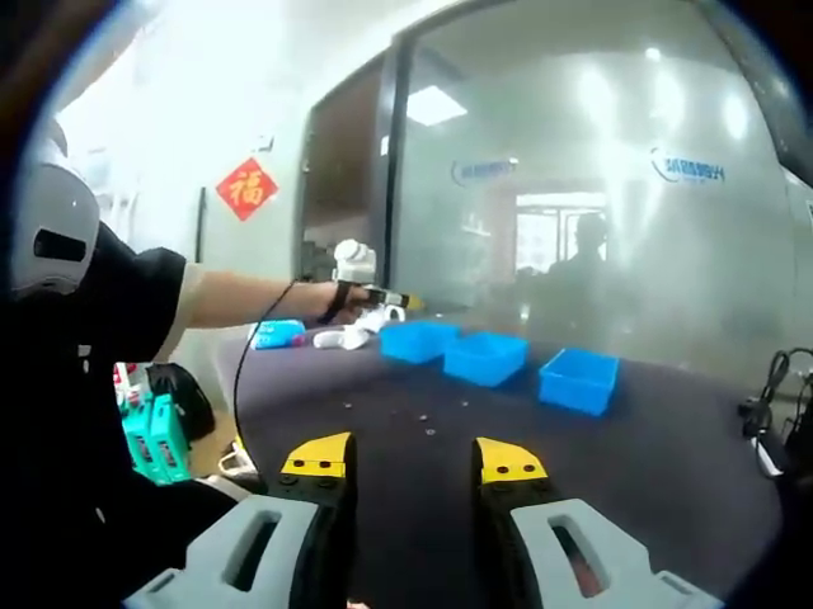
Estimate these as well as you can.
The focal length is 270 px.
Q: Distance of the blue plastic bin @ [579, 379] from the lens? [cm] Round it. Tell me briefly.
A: The depth is 33 cm.
